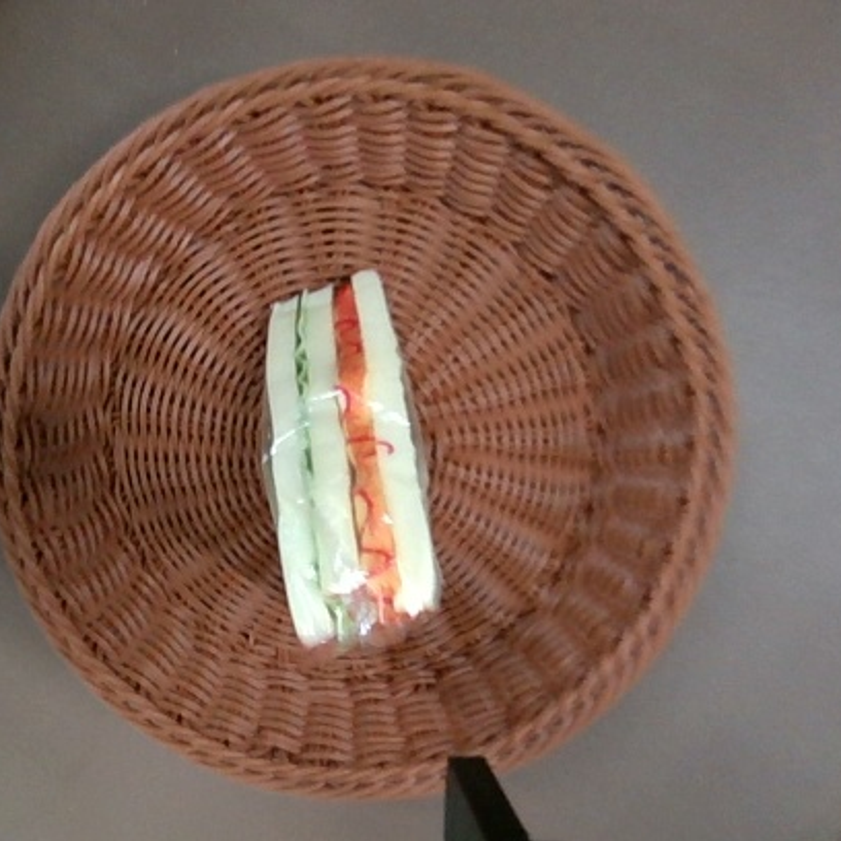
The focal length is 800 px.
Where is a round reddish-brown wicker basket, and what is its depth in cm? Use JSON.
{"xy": [128, 248], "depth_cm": 32.3}
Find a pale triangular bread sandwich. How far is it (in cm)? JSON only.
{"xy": [353, 460], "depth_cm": 27.2}
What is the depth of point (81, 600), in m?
0.343
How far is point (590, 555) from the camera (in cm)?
34.2
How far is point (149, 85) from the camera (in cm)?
34.1
